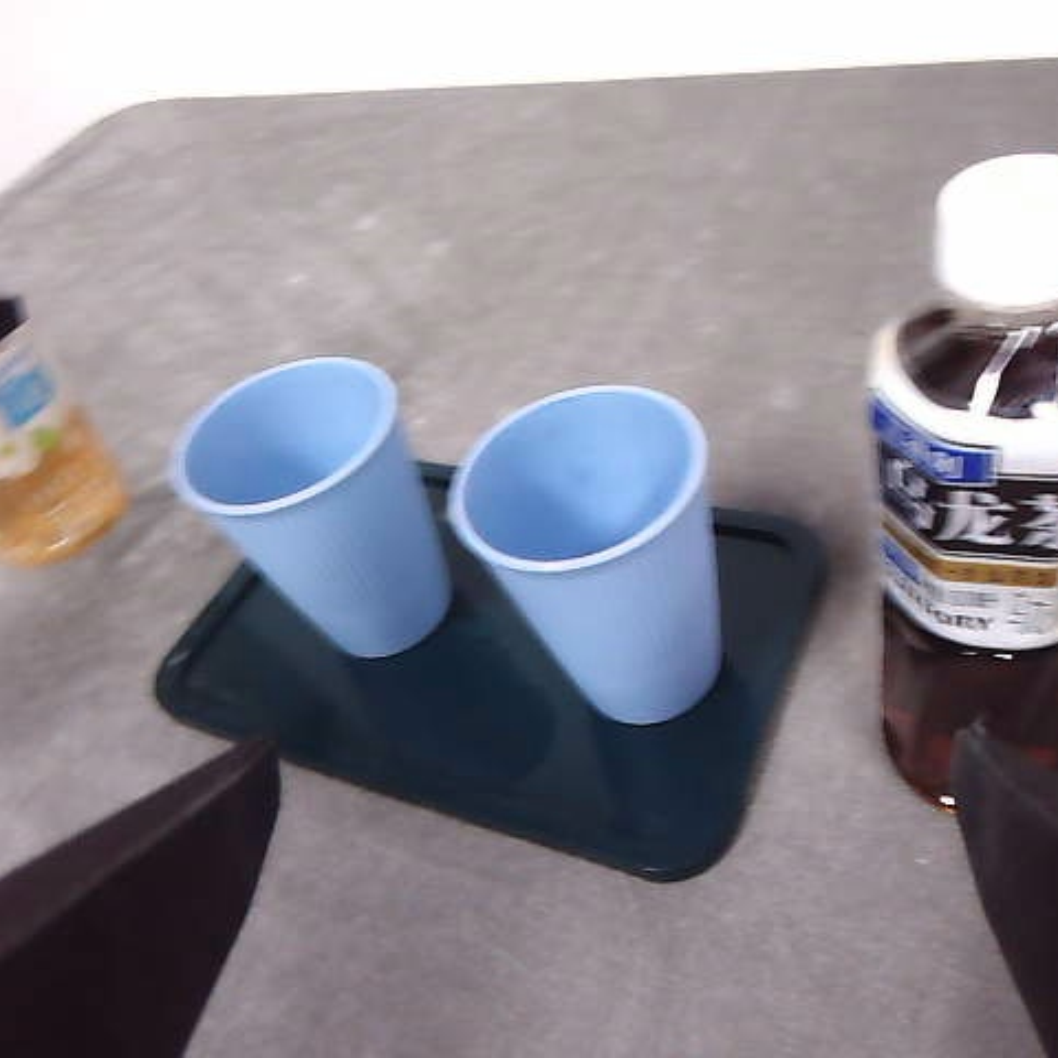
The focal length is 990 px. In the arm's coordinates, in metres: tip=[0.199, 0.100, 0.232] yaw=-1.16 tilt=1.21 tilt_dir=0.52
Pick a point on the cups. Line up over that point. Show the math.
Cups: pixel (309, 508)
Going straight down, the gripper lands: below the image
Gap right in the image ≈ -0.134 m
Gap up in the image ≈ 0.185 m
Image right, in the arm's axes = (cos(yaw), sin(yaw)) = (cos(-1.16), sin(-1.16)) = (0.399, -0.917)
Image up, in the arm's axes = (-sin(yaw), cos(yaw)) = (0.917, 0.399)
Move = gap right * image right + gap up * image up = -0.134 * (0.399, -0.917) + 0.185 * (0.917, 0.399) = (0.116, 0.197) m
Target = tip + move = (0.199, 0.100) + (0.116, 0.197) = (0.315, 0.297) m
Distance to move = sqrt(0.116^2 + 0.197^2) = 0.229 m
Lined up already (within 0.02 m)? 0.229 >= 0.02, so no
